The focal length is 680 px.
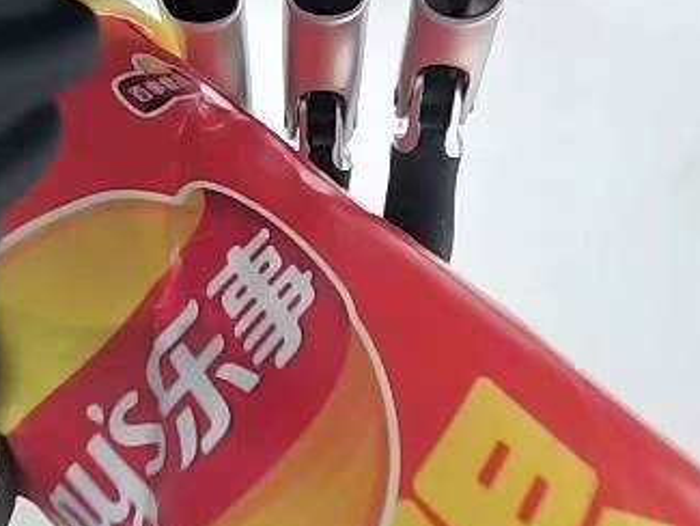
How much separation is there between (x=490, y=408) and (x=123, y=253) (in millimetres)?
55

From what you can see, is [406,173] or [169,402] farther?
[406,173]

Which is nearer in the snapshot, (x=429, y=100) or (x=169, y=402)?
(x=169, y=402)

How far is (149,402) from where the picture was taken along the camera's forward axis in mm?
91

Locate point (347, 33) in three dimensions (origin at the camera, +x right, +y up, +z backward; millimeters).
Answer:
(-1, 45, -132)

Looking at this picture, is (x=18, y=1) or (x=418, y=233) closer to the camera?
(x=18, y=1)

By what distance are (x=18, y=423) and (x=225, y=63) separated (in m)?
0.08

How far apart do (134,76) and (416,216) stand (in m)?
0.07

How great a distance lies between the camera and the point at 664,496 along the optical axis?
0.09 metres

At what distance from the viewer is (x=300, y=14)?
0.413 feet

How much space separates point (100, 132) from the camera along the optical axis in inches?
4.00

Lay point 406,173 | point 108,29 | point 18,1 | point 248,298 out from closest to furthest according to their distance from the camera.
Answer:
point 18,1, point 248,298, point 108,29, point 406,173

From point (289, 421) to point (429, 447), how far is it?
19 mm

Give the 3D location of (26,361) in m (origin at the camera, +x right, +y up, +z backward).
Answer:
(-0.046, -0.014, -0.091)

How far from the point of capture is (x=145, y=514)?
9.2 centimetres

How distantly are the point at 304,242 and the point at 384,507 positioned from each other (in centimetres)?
3.6

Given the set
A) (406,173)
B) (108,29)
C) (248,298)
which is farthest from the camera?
(406,173)

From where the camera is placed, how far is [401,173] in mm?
151

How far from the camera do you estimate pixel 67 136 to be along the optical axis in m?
0.10

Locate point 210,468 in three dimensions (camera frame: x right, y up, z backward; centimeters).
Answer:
(-1.9, -2.8, -9.2)

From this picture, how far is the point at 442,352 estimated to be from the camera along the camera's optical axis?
0.10 m

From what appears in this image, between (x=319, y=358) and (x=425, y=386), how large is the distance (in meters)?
0.01

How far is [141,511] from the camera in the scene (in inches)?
3.64
